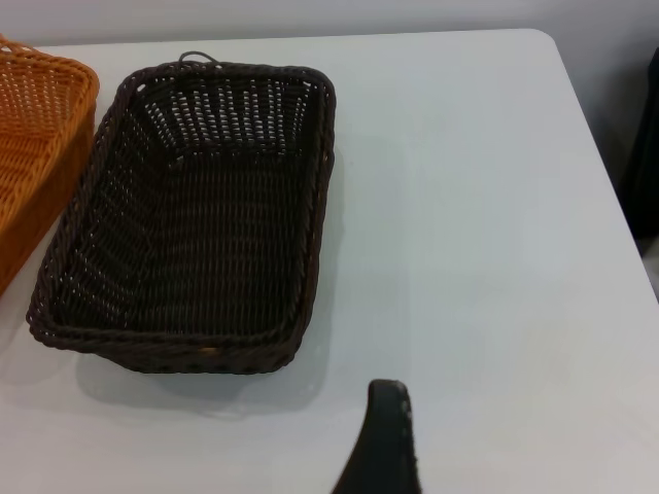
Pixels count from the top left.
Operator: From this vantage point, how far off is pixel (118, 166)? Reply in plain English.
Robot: The distance between the camera and pixel (118, 166) comes out to 0.538 m.
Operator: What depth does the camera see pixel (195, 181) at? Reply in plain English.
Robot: From the look of it, pixel (195, 181) is 0.601 m from the camera.
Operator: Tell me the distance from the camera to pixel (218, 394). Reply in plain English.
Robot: The camera depth at pixel (218, 394) is 0.486 m.
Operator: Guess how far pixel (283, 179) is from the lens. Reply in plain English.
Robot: The distance between the camera and pixel (283, 179) comes out to 0.601 m.
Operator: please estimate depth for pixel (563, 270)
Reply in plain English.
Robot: The estimated depth of pixel (563, 270) from the camera is 0.545 m.
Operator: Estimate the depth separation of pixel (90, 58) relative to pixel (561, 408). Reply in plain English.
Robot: From the camera, pixel (90, 58) is more distant than pixel (561, 408) by 0.243 m.
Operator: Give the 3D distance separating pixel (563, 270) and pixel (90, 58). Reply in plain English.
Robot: Between pixel (563, 270) and pixel (90, 58), the distance is 0.555 m.
